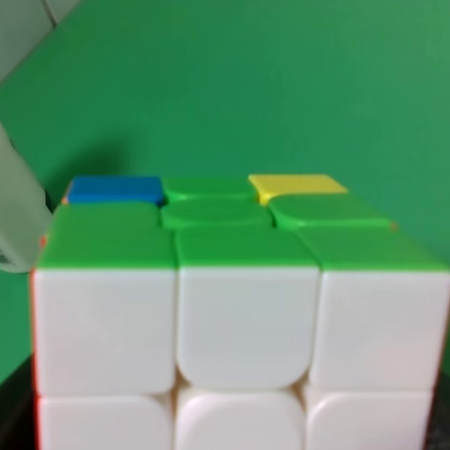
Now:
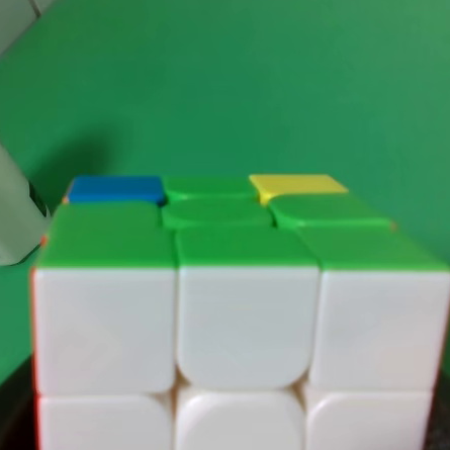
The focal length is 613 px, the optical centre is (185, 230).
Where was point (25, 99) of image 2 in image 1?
[41, 108]
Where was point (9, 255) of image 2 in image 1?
[24, 263]
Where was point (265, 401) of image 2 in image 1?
moved
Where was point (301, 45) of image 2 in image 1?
[316, 54]
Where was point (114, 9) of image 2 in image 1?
[130, 19]
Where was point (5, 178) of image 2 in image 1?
[22, 186]
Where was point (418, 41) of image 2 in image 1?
[433, 51]
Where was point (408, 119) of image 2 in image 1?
[423, 129]
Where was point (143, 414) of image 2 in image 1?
moved
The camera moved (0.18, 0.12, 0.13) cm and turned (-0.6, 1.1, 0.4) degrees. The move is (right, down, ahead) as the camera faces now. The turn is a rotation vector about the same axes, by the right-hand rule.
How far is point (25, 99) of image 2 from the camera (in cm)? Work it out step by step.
In image 1: (41, 108)
Lens distortion: small
Corrected for the turn = (41, 108) rotated by (0.6, -1.1, -0.4) degrees = (27, 102)
Parallax in y = 102 - 99 = 3 px, too small to triangulate
Depth ≈ 49.8 cm
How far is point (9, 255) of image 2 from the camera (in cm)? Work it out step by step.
In image 1: (24, 263)
Lens distortion: small
Corrected for the turn = (24, 263) rotated by (0.6, -1.1, -0.4) degrees = (12, 258)
Parallax in x = 12 - 9 = 3 px, too small to triangulate
Depth ≈ 39.7 cm
